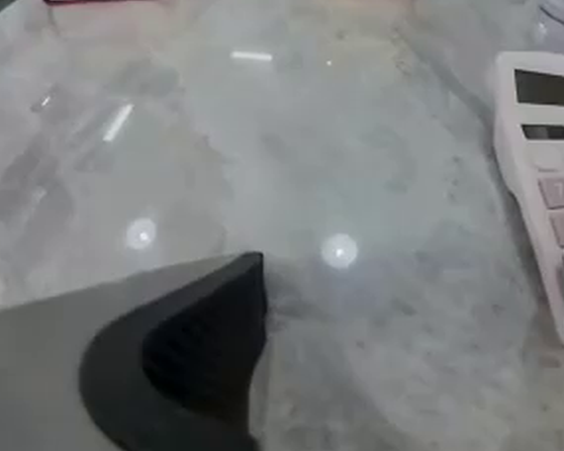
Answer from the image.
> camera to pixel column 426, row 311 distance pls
106mm
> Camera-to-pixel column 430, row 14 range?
203mm
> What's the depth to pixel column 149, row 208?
140mm
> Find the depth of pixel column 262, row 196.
137mm
